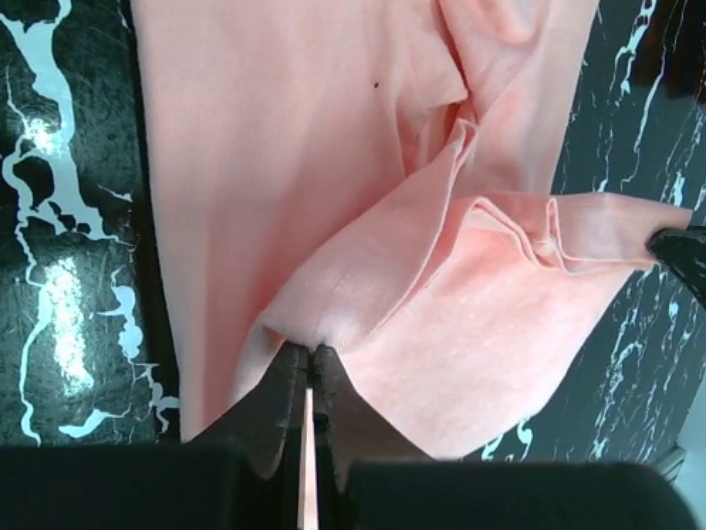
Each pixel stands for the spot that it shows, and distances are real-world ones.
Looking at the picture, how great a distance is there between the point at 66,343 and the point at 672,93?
1.297ft

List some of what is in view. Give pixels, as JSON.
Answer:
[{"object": "cloth", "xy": [431, 263]}]

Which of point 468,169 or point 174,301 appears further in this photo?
point 468,169

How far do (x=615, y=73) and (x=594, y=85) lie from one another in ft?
0.069

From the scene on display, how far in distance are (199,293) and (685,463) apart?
2.767 feet

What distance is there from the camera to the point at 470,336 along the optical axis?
273 mm

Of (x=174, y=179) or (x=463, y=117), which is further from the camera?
(x=463, y=117)

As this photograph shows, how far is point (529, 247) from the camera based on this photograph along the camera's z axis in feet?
0.745

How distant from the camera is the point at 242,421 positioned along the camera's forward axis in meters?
0.086

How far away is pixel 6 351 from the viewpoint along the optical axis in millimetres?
162

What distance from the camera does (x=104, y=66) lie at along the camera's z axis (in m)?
0.154

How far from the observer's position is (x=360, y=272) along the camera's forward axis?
157 millimetres

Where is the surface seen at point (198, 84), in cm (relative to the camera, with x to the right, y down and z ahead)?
(-4.7, -5.5, 16.8)

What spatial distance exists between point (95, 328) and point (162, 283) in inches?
1.04

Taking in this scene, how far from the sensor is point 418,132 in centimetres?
22.4

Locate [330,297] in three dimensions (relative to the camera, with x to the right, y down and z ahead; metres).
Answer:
(-0.006, 0.009, 0.149)

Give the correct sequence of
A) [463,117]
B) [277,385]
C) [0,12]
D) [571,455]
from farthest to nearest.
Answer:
1. [571,455]
2. [463,117]
3. [0,12]
4. [277,385]

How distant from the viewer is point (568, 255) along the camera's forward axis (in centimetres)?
23.0
